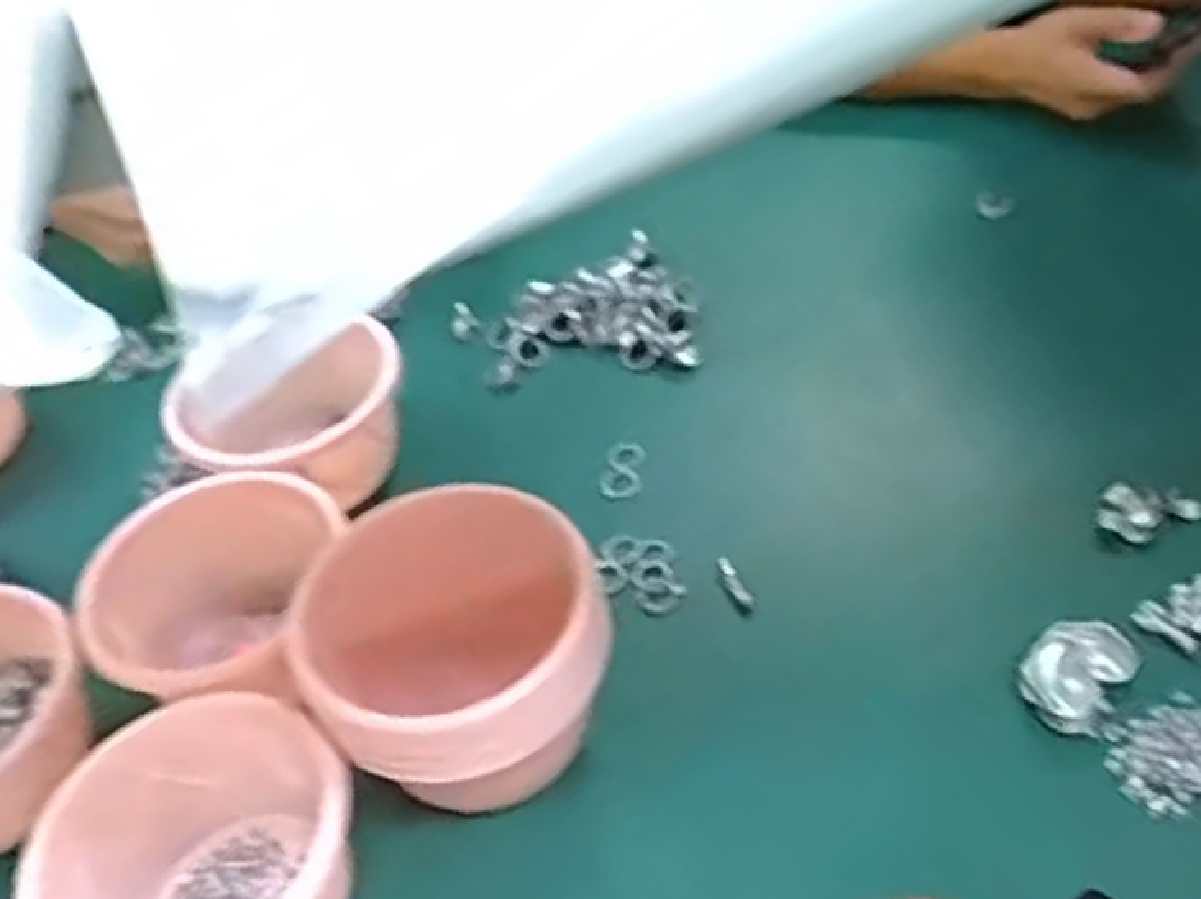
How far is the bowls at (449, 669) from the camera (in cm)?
64.8
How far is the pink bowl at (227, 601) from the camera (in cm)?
71.1
